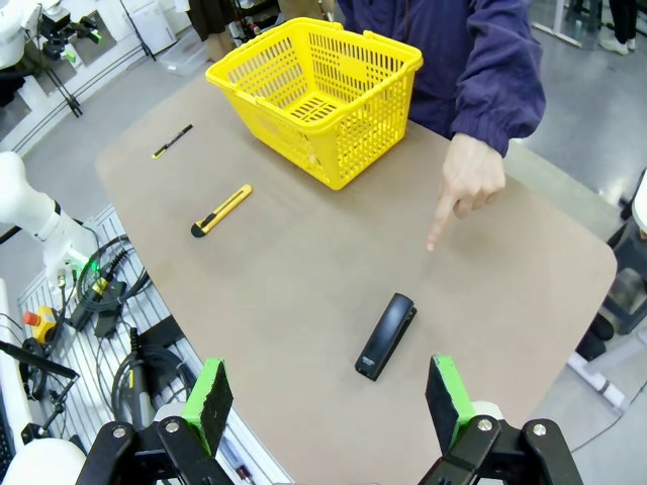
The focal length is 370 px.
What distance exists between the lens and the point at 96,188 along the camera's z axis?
2.347 m

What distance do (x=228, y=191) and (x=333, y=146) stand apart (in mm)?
275

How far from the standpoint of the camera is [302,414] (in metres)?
0.470

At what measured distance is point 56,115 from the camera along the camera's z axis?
3.146 meters

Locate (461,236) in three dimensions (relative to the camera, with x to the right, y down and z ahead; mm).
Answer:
(220, -24, 559)

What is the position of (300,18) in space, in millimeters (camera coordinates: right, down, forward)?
(-50, -504, 682)

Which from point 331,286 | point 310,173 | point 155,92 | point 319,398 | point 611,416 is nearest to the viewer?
point 319,398

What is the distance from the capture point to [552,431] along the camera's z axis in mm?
80

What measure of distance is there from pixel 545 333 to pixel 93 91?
4552mm

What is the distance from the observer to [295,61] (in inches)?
29.33

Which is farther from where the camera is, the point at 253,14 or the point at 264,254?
the point at 253,14

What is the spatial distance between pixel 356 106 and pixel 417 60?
5.69 inches

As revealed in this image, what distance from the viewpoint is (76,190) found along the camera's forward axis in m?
2.412

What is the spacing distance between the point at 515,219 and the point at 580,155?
1700mm

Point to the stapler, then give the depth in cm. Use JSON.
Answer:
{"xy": [386, 335], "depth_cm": 45.9}

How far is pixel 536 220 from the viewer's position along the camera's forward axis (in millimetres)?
542

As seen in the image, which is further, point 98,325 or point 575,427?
point 575,427

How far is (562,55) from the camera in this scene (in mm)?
2197
